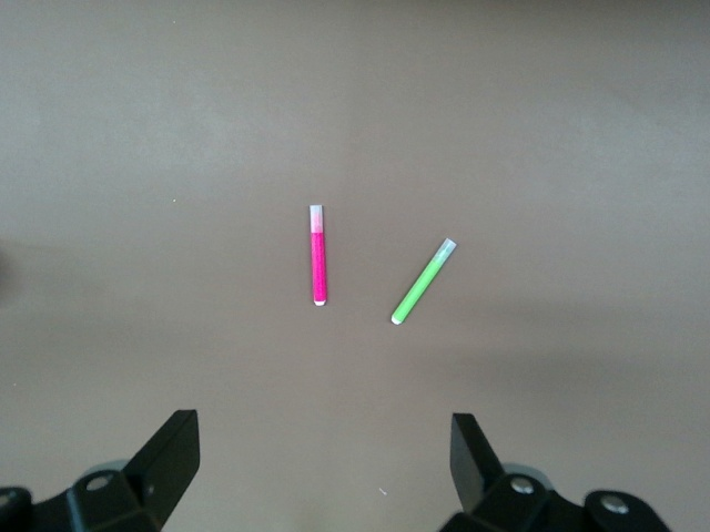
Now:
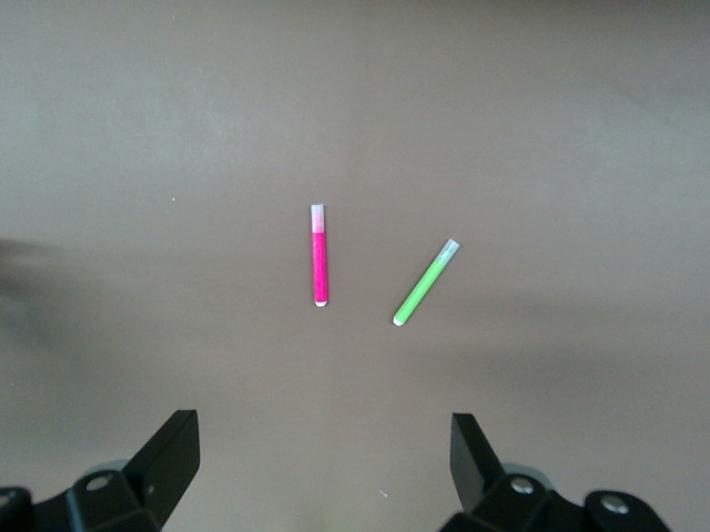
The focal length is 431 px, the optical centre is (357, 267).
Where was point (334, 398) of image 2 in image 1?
[333, 397]
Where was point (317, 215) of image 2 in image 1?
[316, 215]
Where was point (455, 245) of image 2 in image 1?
[452, 244]
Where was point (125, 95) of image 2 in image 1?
[126, 98]
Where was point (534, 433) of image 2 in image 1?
[532, 432]
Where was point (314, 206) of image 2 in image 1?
[313, 207]
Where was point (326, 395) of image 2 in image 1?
[325, 394]
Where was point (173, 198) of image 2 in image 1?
[173, 199]
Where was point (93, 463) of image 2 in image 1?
[93, 464]
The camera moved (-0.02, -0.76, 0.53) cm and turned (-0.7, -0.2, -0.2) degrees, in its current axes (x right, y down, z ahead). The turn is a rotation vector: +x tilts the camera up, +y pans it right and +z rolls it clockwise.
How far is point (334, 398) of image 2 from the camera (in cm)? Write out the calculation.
Same point in image 1: (333, 397)
Lens distortion: small
Without the rotation = (333, 397) rotated by (0.7, 0.2, 0.2) degrees = (334, 391)
Parallax in y = 391 - 398 = -7 px, too small to triangulate
Estimated depth ≈ 59.8 cm
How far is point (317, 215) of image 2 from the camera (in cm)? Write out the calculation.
Same point in image 1: (316, 215)
Lens distortion: small
Without the rotation = (316, 215) rotated by (0.7, 0.2, 0.2) degrees = (318, 210)
Parallax in y = 210 - 215 = -5 px, too small to triangulate
Estimated depth ≈ 54.9 cm
